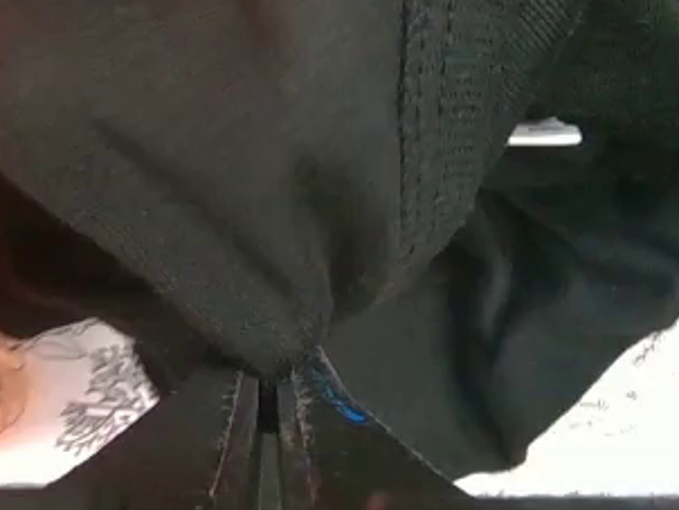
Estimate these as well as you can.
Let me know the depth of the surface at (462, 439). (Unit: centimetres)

23.6 cm.

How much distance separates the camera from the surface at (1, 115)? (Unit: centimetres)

11.4 cm.

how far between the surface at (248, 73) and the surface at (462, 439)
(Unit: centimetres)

15.1 cm.

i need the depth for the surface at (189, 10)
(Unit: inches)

4.4 in.

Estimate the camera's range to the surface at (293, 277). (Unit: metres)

0.114 m.

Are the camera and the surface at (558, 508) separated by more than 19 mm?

Yes.

